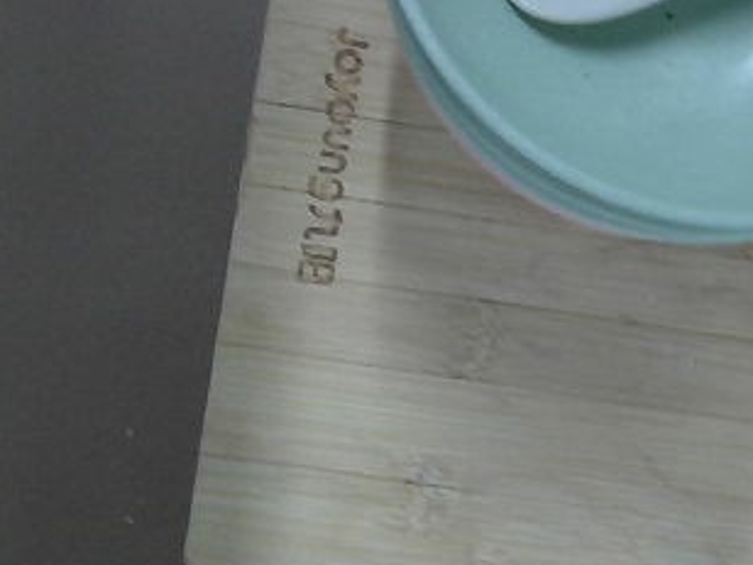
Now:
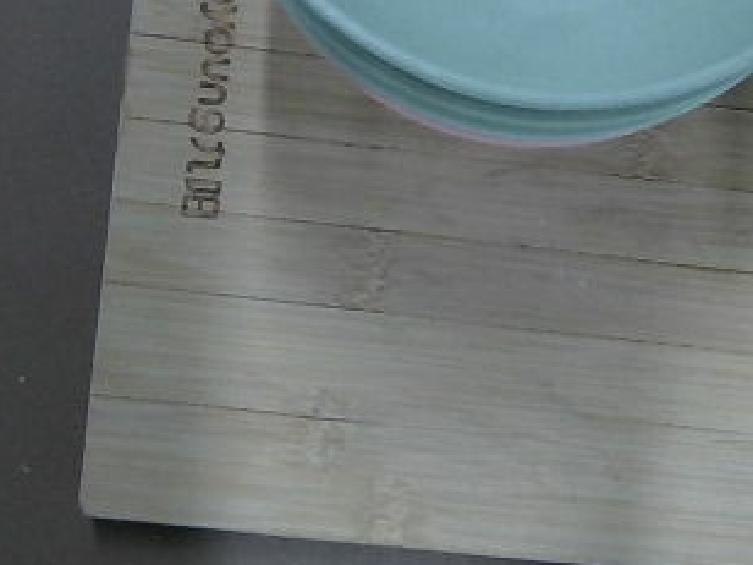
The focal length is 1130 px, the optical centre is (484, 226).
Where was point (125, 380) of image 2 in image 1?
[236, 440]
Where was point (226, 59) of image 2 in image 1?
[347, 129]
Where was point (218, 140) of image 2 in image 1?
[336, 208]
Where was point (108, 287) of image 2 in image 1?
[223, 348]
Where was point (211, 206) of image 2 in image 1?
[326, 273]
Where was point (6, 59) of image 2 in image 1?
[127, 118]
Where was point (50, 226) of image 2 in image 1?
[164, 282]
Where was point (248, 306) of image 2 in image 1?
[358, 372]
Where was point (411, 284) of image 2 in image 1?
[520, 356]
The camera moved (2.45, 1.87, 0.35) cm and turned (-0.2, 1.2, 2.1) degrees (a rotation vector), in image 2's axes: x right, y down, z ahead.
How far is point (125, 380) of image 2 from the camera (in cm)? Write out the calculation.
Match in image 1: (236, 440)
Lens distortion: small
Without the rotation = (236, 440) rotated by (0.2, -1.2, -2.1) degrees = (219, 446)
Disparity in x = 219 − 125 = 94 px
Pixels from centre = 219 − 484 = -265 px
Depth = (focal length × move right − pixels from centre × move ahead) ÷ disparity = (1130 × 2.45 − (-265) × 0.35) ÷ 94 = (2768.5 − (-92.75)) ÷ 94 = 2861.25 ÷ 94 = 30.4 cm
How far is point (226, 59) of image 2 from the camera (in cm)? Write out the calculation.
Match in image 1: (347, 129)
Lens distortion: small
Without the rotation = (347, 129) rotated by (0.2, -1.2, -2.1) degrees = (319, 130)
Disparity in x = 319 − 226 = 93 px
Pixels from centre = 319 − 484 = -165 px
Depth = (focal length × move right − pixels from centre × move ahead) ÷ disparity = (1130 × 2.45 − (-165) × 0.35) ÷ 93 = (2768.5 − (-57.75)) ÷ 93 = 2826.25 ÷ 93 = 30.4 cm
